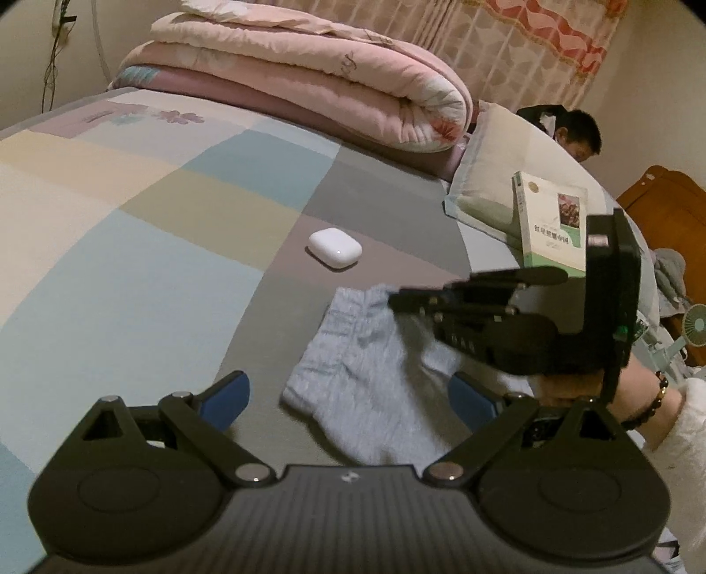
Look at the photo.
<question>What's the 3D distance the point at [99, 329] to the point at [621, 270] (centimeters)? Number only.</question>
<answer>32.3</answer>
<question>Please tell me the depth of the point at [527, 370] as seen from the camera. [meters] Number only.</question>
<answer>0.175</answer>
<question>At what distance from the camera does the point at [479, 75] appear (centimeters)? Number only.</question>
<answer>167.6</answer>
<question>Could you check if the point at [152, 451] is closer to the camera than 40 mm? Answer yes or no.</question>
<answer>no</answer>
